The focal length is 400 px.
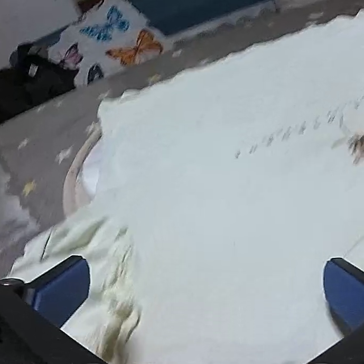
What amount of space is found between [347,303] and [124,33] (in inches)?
66.74

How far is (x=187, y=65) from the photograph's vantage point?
0.539m

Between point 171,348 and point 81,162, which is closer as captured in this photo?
point 171,348

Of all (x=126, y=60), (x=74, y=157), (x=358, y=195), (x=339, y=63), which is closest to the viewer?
(x=358, y=195)

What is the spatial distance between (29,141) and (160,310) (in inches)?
16.35

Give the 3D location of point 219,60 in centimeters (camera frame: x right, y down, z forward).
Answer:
(4.8, -15.9, 50.1)

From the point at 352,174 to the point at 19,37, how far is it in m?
2.117

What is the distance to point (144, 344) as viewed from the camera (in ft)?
0.548

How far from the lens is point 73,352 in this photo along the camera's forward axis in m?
0.069

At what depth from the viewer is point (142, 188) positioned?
30.0cm

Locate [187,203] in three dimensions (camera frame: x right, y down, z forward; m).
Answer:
(0.003, 0.015, 0.261)

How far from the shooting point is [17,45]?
76.39 inches

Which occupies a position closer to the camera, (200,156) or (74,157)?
(200,156)

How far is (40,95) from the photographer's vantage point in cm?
146.8

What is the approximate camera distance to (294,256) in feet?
0.616

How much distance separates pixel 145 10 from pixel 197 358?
1.883m

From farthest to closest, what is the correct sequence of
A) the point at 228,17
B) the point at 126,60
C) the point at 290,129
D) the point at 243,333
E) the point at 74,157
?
the point at 228,17 > the point at 126,60 > the point at 74,157 > the point at 290,129 > the point at 243,333

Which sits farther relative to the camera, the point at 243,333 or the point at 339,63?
the point at 339,63

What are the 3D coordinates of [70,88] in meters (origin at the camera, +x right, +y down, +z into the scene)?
(-0.453, -0.374, 1.516)

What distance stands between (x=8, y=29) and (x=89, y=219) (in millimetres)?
2028

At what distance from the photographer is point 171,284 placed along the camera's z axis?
0.195 metres

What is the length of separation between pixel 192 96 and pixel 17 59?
1.644 metres

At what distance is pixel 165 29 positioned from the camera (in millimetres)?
1838
